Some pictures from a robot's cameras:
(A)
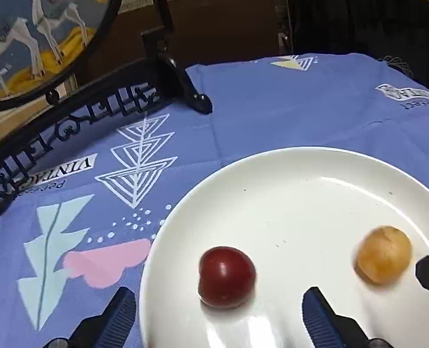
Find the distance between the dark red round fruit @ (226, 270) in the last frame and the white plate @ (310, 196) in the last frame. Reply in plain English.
Looks like 0.117 meters.
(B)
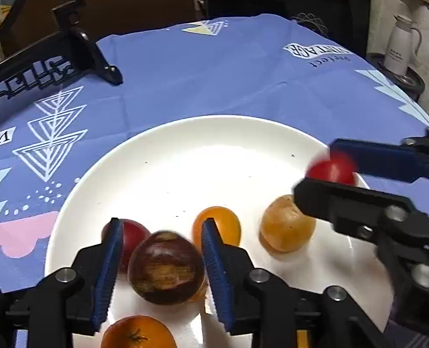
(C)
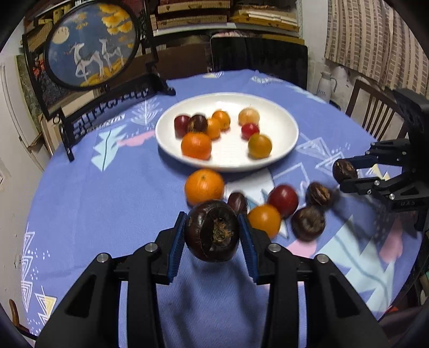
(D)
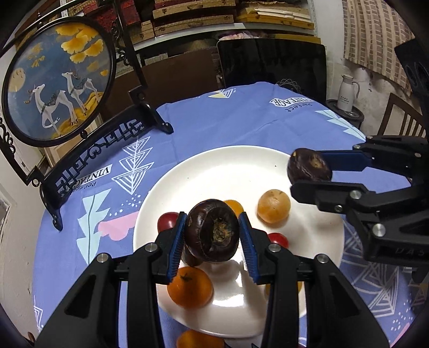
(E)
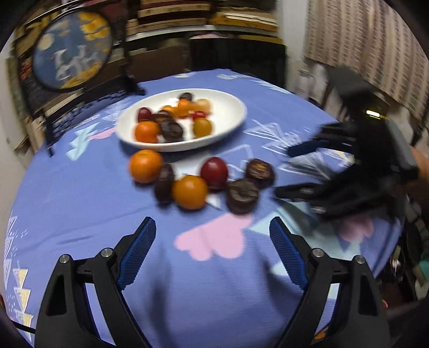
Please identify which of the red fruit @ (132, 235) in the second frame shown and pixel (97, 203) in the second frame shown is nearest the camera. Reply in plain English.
The red fruit @ (132, 235) in the second frame shown, I think.
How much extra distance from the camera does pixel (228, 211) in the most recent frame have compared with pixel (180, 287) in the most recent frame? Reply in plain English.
Pixel (228, 211) in the most recent frame is 0.058 meters farther back.
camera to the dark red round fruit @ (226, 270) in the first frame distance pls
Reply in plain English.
About 0.155 meters from the camera.
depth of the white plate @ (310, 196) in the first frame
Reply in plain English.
Roughly 0.232 meters.
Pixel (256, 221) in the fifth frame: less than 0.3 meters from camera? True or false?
True.
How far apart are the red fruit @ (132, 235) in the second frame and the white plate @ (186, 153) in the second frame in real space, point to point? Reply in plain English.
Estimated: 0.106 meters.
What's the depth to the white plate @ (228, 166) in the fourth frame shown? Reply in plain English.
0.259 meters, roughly.
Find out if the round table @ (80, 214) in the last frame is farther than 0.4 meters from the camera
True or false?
False.
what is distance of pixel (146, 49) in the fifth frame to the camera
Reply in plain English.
Approximately 0.924 meters.
